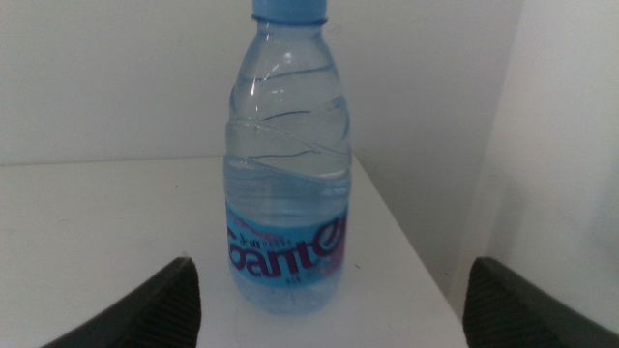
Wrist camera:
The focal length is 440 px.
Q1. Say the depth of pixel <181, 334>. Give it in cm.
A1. 10.4 centimetres.

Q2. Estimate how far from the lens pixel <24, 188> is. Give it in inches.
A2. Maybe 13.4 inches.

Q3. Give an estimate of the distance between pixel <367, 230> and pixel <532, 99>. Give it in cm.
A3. ~21.2 centimetres

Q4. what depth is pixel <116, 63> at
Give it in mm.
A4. Estimated at 354 millimetres.

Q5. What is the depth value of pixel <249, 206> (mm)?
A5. 212 millimetres, roughly.

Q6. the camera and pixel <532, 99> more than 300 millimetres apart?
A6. Yes

